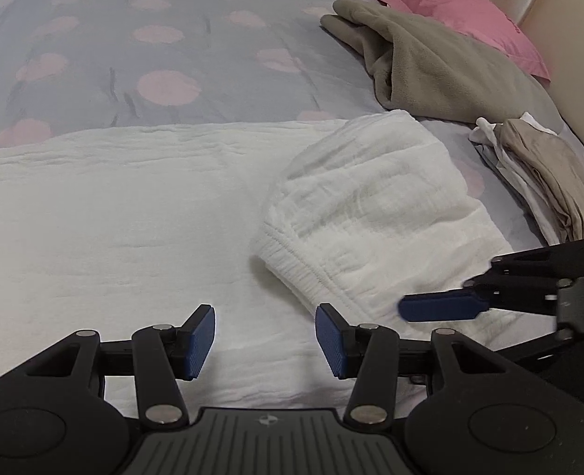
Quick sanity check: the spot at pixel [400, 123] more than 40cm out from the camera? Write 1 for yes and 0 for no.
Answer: 0
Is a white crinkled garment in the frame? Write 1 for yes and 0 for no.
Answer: 1
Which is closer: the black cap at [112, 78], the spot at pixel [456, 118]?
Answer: Can't see any black cap
